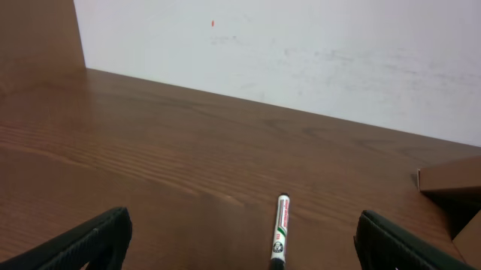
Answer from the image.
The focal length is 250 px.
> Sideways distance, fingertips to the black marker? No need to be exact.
Something like 38 mm to the right.
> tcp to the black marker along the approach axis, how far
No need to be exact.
Still 100 mm.
